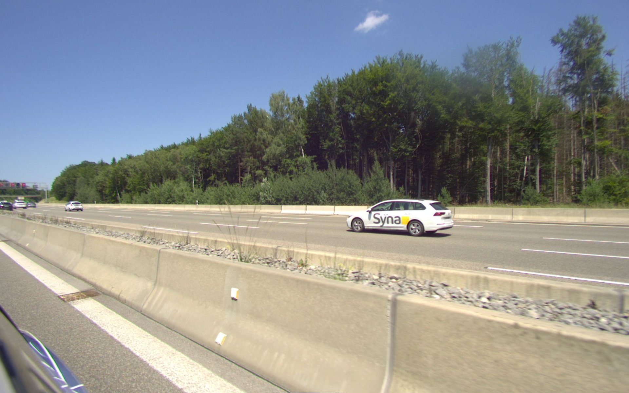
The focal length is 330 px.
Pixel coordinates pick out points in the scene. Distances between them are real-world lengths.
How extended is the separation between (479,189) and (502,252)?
2268 inches

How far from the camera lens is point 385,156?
67133 millimetres

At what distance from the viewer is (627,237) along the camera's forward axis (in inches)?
472

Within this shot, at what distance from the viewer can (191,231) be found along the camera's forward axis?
16132 millimetres

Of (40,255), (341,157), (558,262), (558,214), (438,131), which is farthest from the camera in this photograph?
(341,157)

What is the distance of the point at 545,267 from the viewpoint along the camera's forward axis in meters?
7.00

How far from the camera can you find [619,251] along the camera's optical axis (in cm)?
890

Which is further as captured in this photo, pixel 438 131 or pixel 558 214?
pixel 438 131

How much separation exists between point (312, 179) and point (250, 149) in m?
19.0

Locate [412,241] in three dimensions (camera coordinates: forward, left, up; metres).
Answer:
(11.59, -3.64, -1.59)

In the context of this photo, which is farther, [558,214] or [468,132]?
[468,132]

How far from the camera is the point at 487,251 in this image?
9.36 m

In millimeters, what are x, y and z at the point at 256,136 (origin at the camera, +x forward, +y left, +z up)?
(70087, 11431, 12201)

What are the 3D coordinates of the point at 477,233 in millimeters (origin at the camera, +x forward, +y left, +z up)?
(11368, -5853, -1310)

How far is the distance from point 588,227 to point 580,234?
413 centimetres

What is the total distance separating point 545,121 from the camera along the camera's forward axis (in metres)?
43.2

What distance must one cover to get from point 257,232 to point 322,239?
436 cm

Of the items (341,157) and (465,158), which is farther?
(341,157)

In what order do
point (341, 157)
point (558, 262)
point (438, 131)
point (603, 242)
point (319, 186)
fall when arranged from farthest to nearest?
point (341, 157)
point (438, 131)
point (319, 186)
point (603, 242)
point (558, 262)

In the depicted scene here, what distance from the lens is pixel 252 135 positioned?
68895 mm

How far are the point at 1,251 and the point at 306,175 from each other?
5554cm

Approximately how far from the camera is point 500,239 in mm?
11757

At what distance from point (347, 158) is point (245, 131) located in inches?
904
